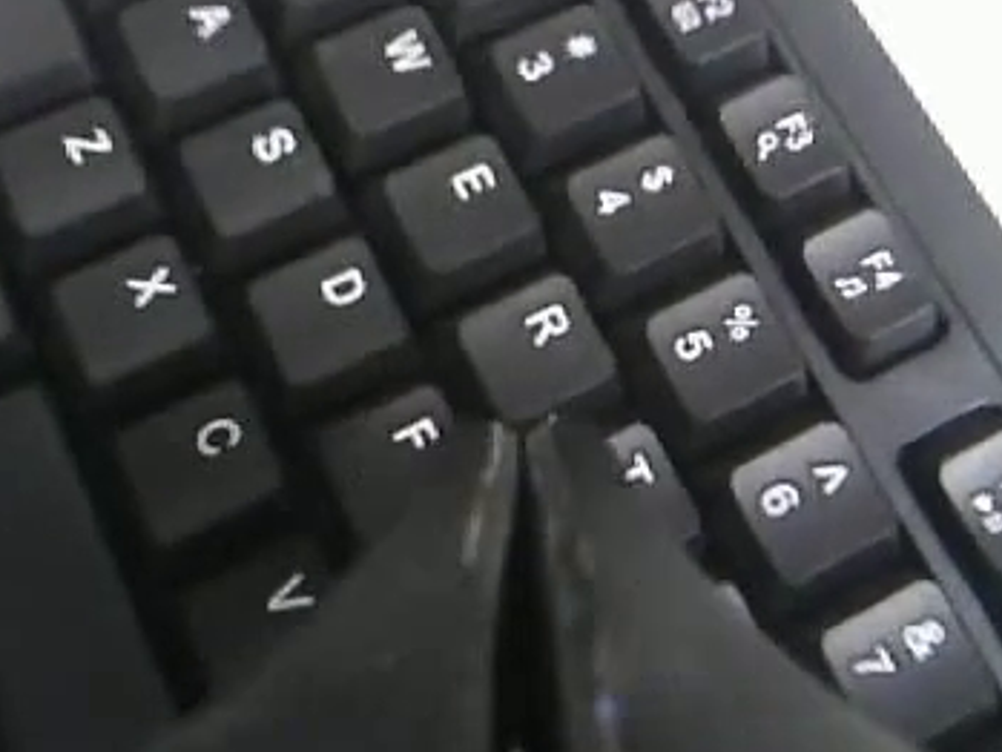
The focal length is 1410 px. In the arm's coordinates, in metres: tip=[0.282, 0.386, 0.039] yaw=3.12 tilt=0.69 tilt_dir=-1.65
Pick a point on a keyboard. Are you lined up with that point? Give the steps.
Keyboard: at (314, 70)
Where the gripper would land if lowered vertically: (494, 617)
Offset right in the image ~ -0.022 m
Offset up in the image ~ 0.063 m
Image right, in the arm's axes = (cos(yaw), sin(yaw)) = (cos(3.12), sin(3.12)) = (-1.000, 0.022)
Image up, in the arm's axes = (-sin(yaw), cos(yaw)) = (-0.022, -1.000)
Move = offset right * image right + offset up * image up = -0.022 * (-1.000, 0.022) + 0.063 * (-0.022, -1.000) = (0.021, -0.063) m
Goal = tip + move = (0.282, 0.386) + (0.021, -0.063) = (0.303, 0.323) m
Length of the move = sqrt(0.021**2 + (-0.063)**2) = 0.066 m
Lined up (within 0.02 m)? 0.066 >= 0.02, so no
